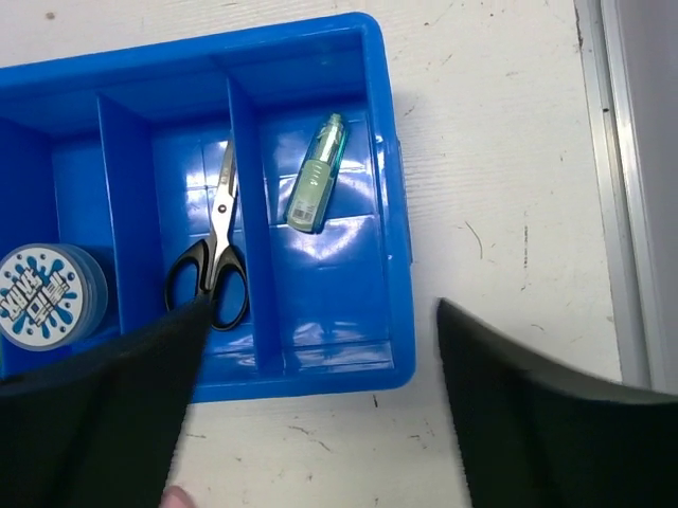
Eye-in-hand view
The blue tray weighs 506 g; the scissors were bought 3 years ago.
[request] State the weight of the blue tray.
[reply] The blue tray weighs 506 g.
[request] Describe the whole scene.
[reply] A blue plastic tray with dividers sits on a scuffed white surface, holding a round container with a printed lid, black-handled scissors and a small greenish item with a translucent body. Two dark, blurry gripper fingers reach in from the bottom of the view, and a metal edge runs along the right side.
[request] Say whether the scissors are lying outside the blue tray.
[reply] No, they aren't.
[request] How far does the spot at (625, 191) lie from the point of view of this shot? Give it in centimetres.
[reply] 29.8cm
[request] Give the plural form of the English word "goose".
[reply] The plural of "goose" is "geese".
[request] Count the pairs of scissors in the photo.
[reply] One pair
